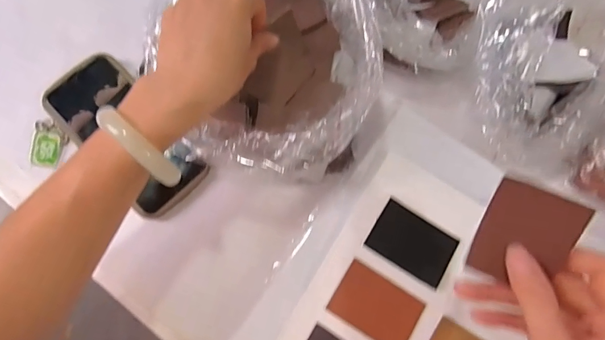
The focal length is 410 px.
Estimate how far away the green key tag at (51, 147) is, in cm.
39.4
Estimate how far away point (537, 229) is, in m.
0.245
